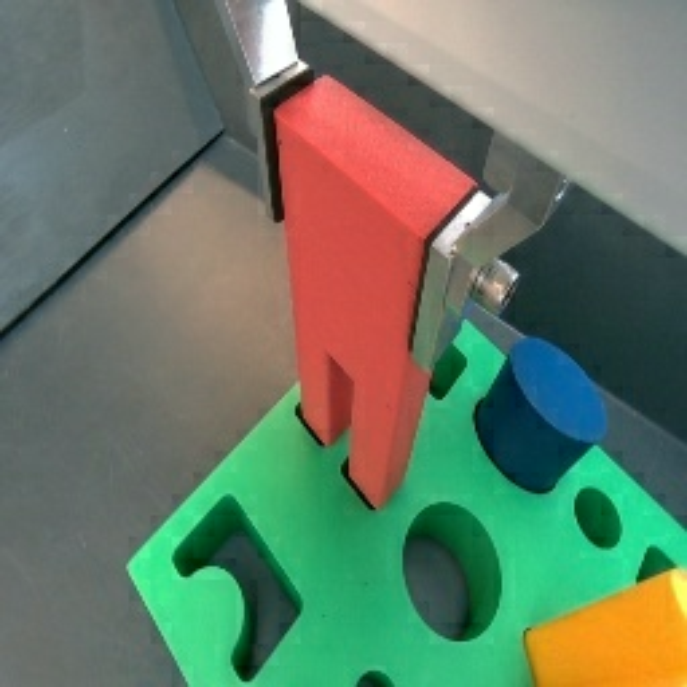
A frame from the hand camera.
Q: Tell me how far into the scene the spot at column 41, row 634 sits, measured from the camera. Answer in centimetres.
A: 23.7 centimeters
Q: Tell me how far into the scene the spot at column 207, row 30 sits, measured from the camera. Answer in centimetres.
A: 39.9 centimeters
Q: Tell me how far into the scene the spot at column 562, row 97 sits, measured from the camera. Answer in centimetres.
A: 6.5 centimeters
Q: Tell me how far into the scene the spot at column 524, row 36 sits, measured from the camera. Answer in centimetres.
A: 6.5 centimeters
Q: Tell me how far into the scene the spot at column 267, row 154 sits, measured from the camera. Answer in centimetres.
A: 14.1 centimeters
